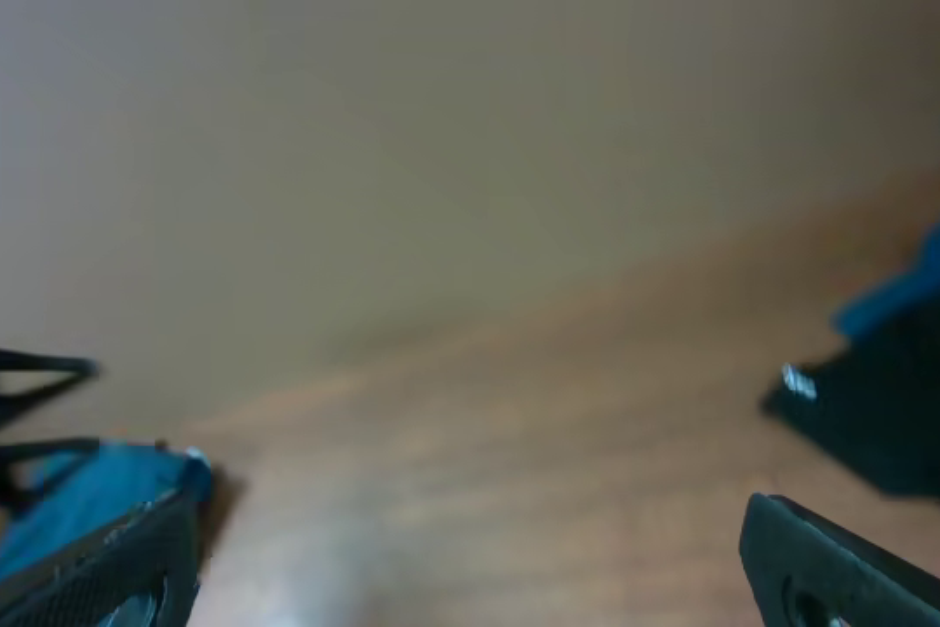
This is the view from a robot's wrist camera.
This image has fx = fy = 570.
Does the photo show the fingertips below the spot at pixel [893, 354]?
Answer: Yes.
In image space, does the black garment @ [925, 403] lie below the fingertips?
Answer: No.
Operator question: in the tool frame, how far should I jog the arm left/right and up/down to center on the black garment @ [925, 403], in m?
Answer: Shift 0.304 metres to the right and 0.147 metres down.
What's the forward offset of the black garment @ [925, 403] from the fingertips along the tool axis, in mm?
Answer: Roughly 256 millimetres ahead of the tips.
